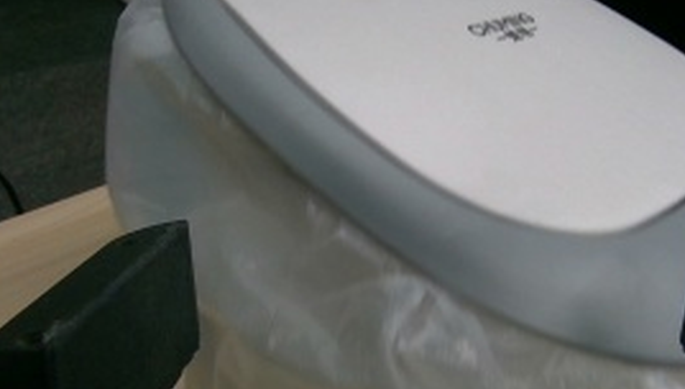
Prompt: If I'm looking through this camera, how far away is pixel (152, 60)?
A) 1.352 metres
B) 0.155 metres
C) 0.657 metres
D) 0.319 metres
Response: B)

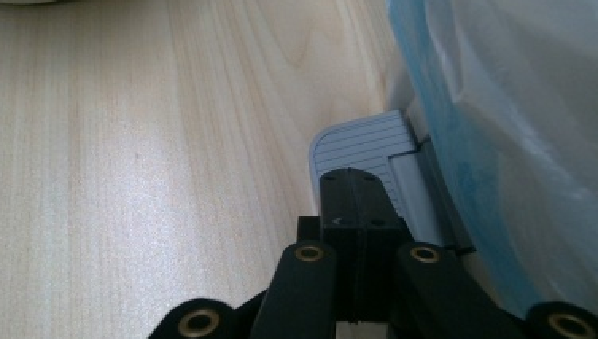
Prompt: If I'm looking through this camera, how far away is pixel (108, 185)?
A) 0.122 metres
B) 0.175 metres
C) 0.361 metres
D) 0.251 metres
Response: A)

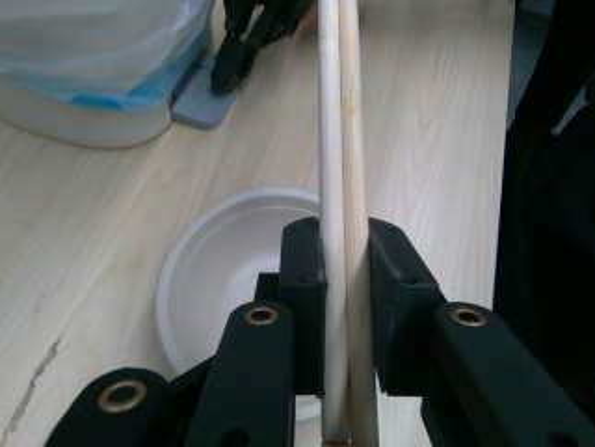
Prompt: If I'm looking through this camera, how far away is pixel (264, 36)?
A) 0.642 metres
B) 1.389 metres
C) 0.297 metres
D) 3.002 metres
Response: C)

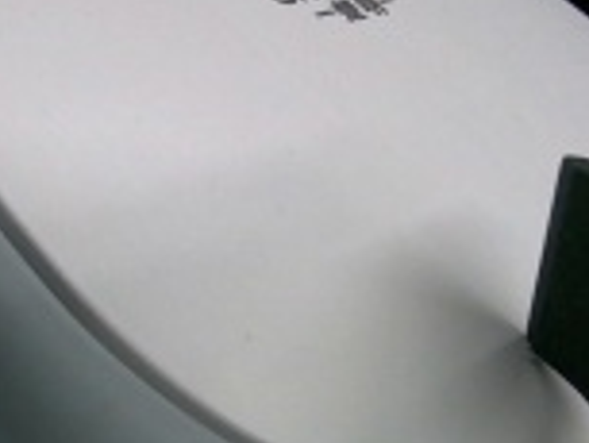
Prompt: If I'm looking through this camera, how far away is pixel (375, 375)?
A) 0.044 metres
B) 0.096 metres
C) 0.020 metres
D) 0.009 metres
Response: B)

